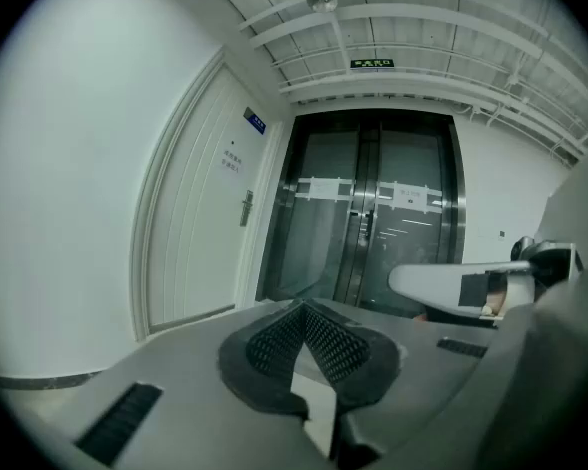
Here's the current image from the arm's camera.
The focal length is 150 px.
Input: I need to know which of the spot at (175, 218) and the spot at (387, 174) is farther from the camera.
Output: The spot at (387, 174) is more distant.
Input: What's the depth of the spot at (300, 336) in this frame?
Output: The spot at (300, 336) sits about 4in away.
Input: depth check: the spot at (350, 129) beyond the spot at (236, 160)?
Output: yes
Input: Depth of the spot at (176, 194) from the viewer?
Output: That's 32in.
